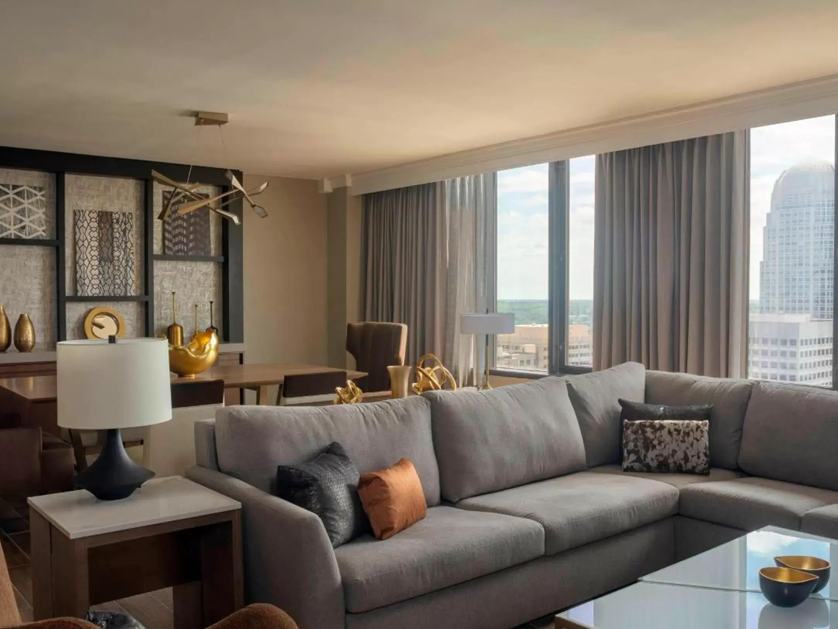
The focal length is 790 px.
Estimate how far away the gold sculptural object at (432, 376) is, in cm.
444.1
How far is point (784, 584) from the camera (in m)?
2.248
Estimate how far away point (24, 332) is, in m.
6.445
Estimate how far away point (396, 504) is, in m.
2.967
